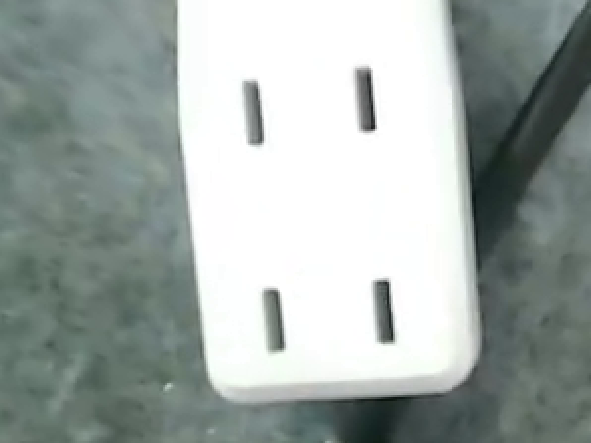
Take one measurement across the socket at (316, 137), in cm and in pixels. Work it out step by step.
Real size ~ 3.1 cm
Opposite edges: (183, 148), (465, 126)
Size in the image = sqrt((465 - 183)**2 + (148 - 126)**2) = 283 px
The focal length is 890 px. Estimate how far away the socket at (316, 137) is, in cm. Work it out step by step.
Distance from the camera = focal length * real size / size in the image = 890 * 3.1 / 283 = 9.7 cm
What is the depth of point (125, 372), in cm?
12.6
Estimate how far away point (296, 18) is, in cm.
9.3
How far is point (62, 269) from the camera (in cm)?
12.3
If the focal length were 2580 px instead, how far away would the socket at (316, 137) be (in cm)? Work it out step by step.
Distance from the camera = focal length * real size / size in the image = 2580 * 3.1 / 283 = 28.3 cm
